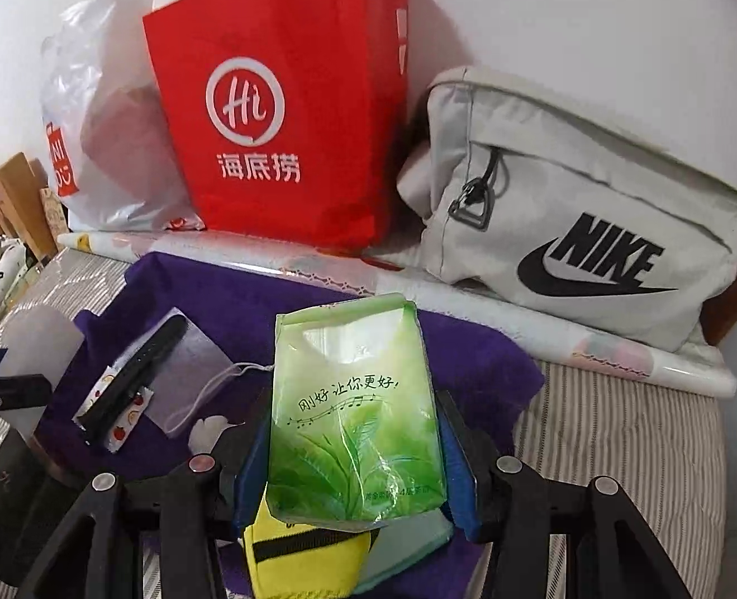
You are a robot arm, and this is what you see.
Looking from the camera, how much further away is pixel x=474, y=267 than the green tissue pack at x=354, y=416, in millimeters? Answer in a sentence.
Answer: The depth gap between the green tissue pack at x=354, y=416 and the farther pixel x=474, y=267 is 164 millimetres.
Identify whichever of pixel x=461, y=424 and pixel x=245, y=157 lies farther from the camera. Answer in a sentence.
Answer: As for pixel x=461, y=424 and pixel x=245, y=157, the farther away is pixel x=245, y=157.
Where along the depth axis is pixel x=202, y=180, counting from the camera, in millimeters? Answer in a sentence.
Answer: The z-distance from the camera to pixel x=202, y=180 is 333 millimetres.
Distance of pixel x=297, y=546 from the lens, in millimeters? Answer in a sentence.
Answer: The camera is separated from pixel x=297, y=546 by 121 millimetres.
